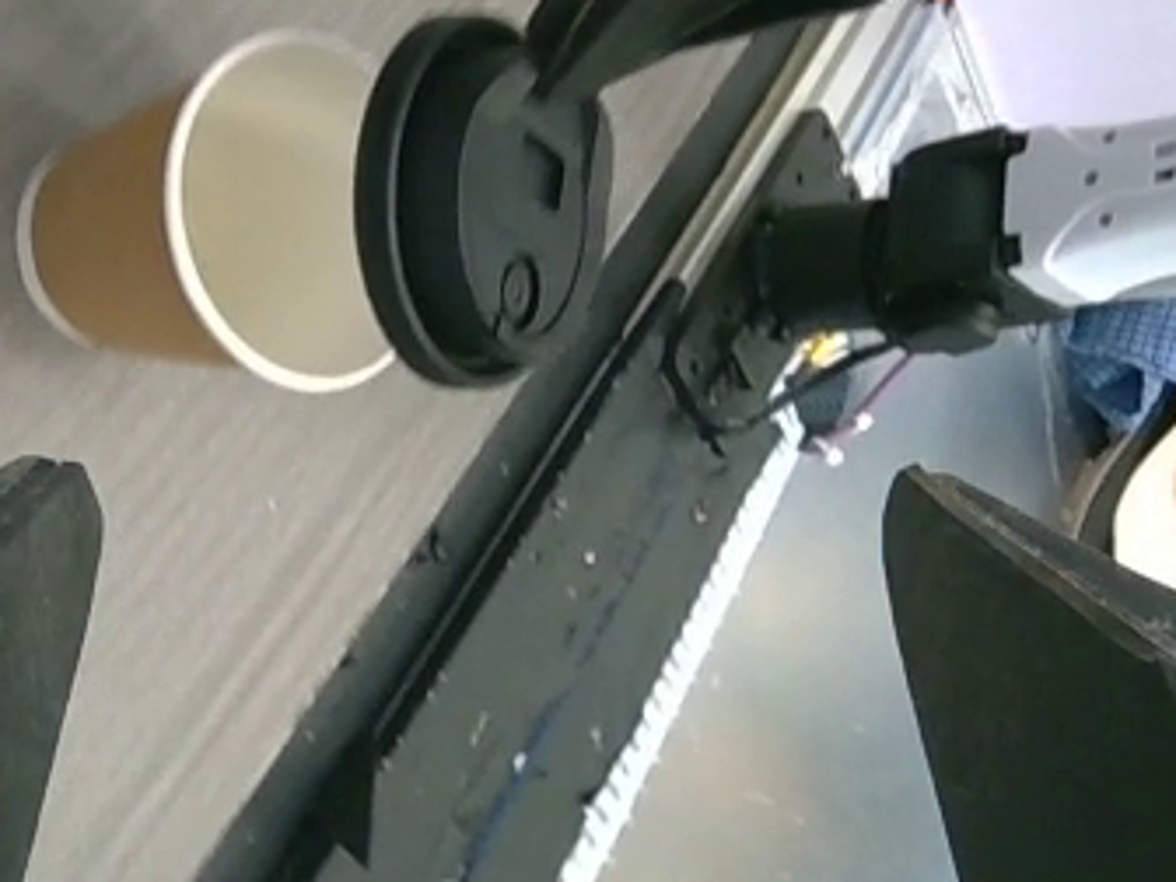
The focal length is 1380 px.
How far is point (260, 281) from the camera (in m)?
0.341
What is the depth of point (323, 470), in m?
0.459
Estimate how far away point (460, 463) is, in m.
0.507
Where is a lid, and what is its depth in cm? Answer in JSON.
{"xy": [481, 190], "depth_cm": 29.7}
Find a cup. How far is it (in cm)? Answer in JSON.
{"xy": [183, 239], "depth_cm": 31.1}
